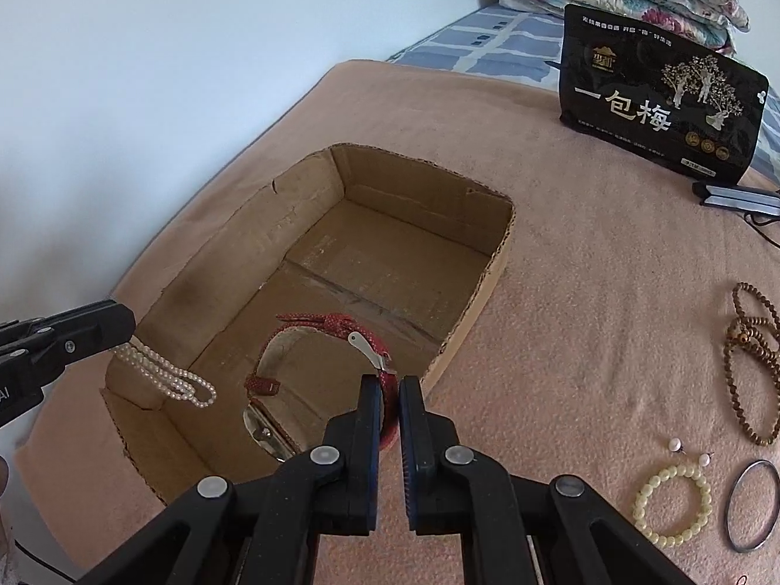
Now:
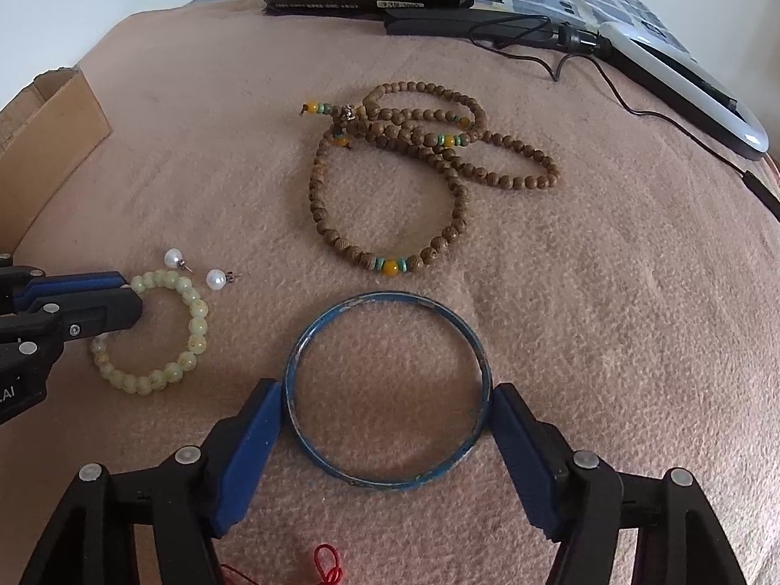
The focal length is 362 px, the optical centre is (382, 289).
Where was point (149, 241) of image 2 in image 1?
[646, 428]
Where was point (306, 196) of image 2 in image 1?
[729, 397]
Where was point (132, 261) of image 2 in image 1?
[639, 449]
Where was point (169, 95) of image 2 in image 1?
[556, 237]
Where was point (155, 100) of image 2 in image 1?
[542, 239]
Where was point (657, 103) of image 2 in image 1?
out of view
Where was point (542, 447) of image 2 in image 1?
on the gripper
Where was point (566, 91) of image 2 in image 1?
out of view
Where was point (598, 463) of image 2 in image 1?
on the gripper
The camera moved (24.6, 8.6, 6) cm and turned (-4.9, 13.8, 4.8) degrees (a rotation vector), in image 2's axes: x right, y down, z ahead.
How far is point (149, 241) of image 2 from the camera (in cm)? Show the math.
In image 1: (646, 428)
Lens distortion: too large to triangulate
Depth by eye ~ 15.3 cm
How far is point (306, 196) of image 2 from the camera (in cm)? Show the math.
In image 1: (729, 397)
Lens distortion: too large to triangulate
Depth by eye ~ 16.3 cm
